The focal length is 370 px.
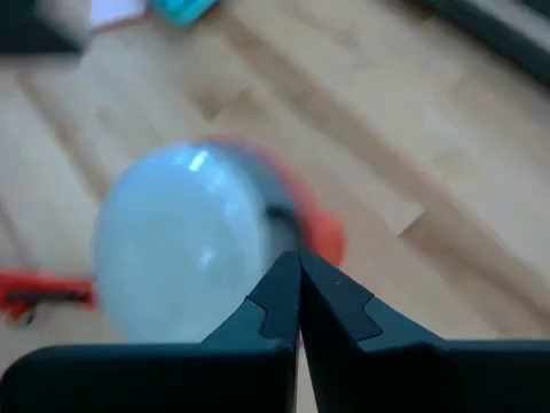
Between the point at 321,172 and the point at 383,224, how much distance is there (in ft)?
0.21

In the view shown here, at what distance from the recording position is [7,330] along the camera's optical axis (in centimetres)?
37.0

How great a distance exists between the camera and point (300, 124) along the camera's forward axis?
32.2 centimetres

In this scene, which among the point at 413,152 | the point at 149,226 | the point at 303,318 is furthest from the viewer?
the point at 413,152

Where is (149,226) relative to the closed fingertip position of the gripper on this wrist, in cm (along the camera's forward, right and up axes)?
(4.2, -6.2, 1.1)

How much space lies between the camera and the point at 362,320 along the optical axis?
0.07 meters

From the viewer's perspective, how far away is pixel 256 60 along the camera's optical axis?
1.148 feet

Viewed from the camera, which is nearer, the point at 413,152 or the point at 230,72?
the point at 413,152

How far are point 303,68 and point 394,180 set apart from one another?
132 millimetres

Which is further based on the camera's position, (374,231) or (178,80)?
(178,80)

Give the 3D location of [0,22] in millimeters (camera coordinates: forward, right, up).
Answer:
(143, -107, 71)

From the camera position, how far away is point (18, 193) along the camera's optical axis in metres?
0.41

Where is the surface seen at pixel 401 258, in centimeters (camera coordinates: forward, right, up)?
(27.4, 9.3, -3.8)

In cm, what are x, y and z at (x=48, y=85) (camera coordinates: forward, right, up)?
(42.9, -26.3, 14.0)

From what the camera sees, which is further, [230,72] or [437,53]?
[230,72]

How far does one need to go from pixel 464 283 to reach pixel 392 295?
50 millimetres

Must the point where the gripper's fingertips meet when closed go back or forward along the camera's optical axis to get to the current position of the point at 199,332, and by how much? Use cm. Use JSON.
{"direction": "forward", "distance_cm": 2.8}

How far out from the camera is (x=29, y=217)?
1.293 feet

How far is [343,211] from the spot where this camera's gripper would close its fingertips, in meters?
0.19

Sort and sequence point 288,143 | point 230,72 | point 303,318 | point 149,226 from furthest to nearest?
point 230,72 > point 288,143 > point 149,226 > point 303,318

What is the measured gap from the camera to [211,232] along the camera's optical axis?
0.456 feet

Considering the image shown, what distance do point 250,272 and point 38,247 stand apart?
13.53 inches

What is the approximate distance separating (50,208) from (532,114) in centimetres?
44.4

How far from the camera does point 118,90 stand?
0.39m

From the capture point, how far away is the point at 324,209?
30.0 centimetres

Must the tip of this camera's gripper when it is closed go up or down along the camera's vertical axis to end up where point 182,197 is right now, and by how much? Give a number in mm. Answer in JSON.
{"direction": "up", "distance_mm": 22}

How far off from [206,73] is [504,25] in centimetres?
25.4
